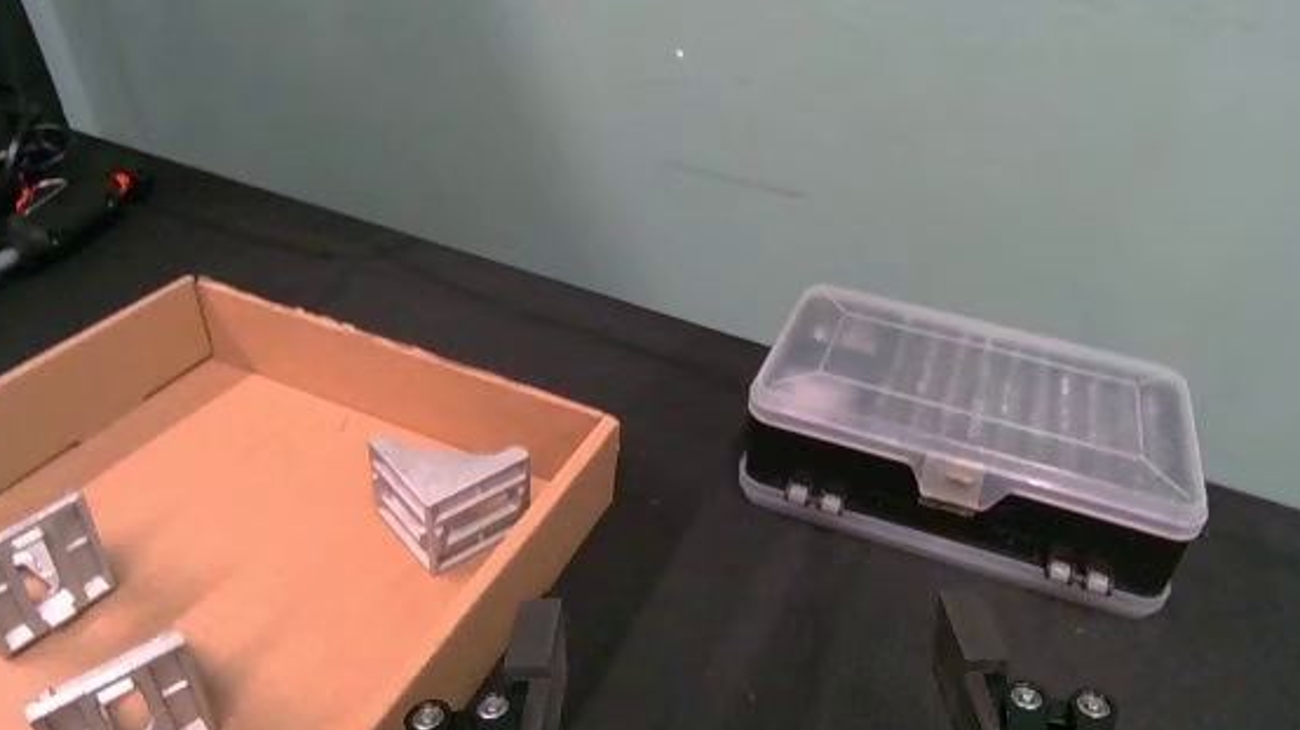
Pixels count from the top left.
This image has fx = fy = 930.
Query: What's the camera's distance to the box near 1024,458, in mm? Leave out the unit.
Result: 319
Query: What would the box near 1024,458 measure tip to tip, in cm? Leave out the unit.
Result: 15.5
